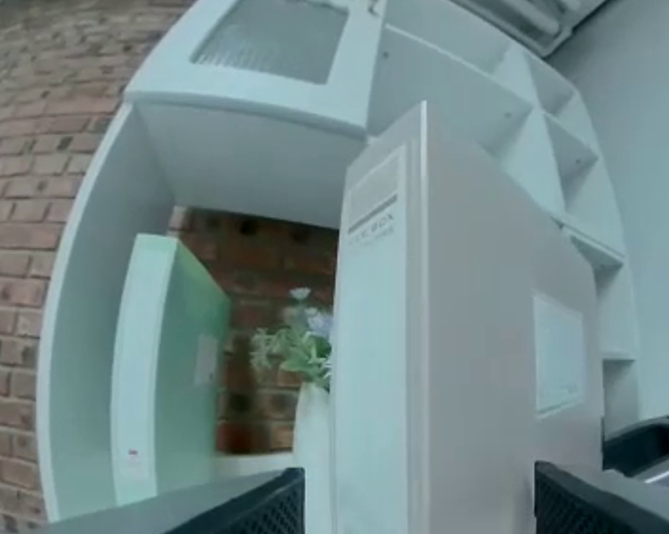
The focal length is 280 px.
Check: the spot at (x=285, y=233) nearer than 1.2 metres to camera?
Yes.
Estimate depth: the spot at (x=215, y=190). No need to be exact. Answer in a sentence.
That's 0.50 metres.
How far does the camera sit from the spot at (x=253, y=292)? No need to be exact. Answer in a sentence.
I'd estimate 0.58 metres.
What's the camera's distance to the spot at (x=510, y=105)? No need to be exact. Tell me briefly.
Somewhere near 0.56 metres.
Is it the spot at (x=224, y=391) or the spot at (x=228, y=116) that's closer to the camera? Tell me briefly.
The spot at (x=228, y=116), it seems.
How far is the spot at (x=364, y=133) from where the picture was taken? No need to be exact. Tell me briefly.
Maybe 0.36 metres.
